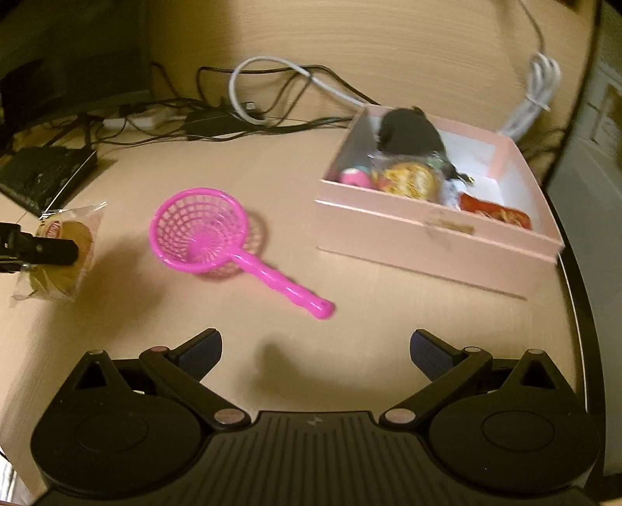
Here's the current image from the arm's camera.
The open pink box at (428, 241) appears at a camera distance of 20.3 cm.
In this image, the depth of the strainer at (200, 230) is roughly 24.9 cm.
The distance between the lens and pixel (551, 298) is 21.5 cm.
Pixel (332, 52) is at a depth of 32.2 cm.
The distance between the lens and pixel (116, 354) is 17.7 cm.
Seen from the camera, pixel (379, 27) lies at a depth of 27.6 cm.
Of the two, pixel (371, 57) and pixel (523, 232), the farther is pixel (371, 57).
Along the camera's viewing axis, pixel (539, 267) is 18.0 cm out.
